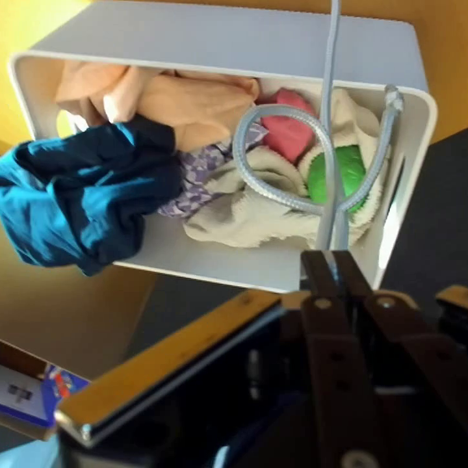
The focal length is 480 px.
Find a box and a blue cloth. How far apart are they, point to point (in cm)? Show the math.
Box: at (264, 44), depth ≈ 43.8 cm
Blue cloth: at (76, 186), depth ≈ 48.1 cm
Gap in the image plane ≈ 22.6 cm
Depth gap = 48.1 − 43.8 = 4.3 cm
Total distance = √(gap in the image plane² + depth gap²) = √(22.6² + 4.3²) = 23.0 cm
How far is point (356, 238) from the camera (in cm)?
60.8
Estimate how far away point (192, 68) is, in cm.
39.9
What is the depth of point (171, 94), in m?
0.482
